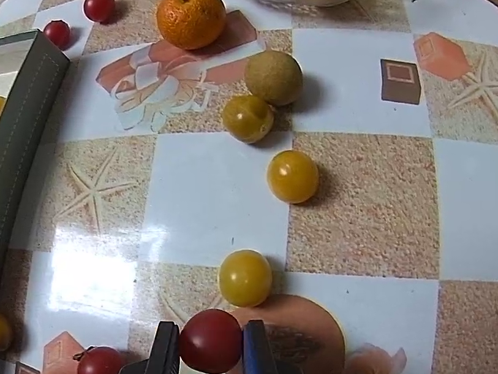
### Is the yellow cherry tomato at (246, 273) or the orange at (188, 12) bigger in real life?
orange

### For the yellow cherry tomato at (246, 273) to reach the orange at (188, 12), which vertical direction in the image does it need to move?
up

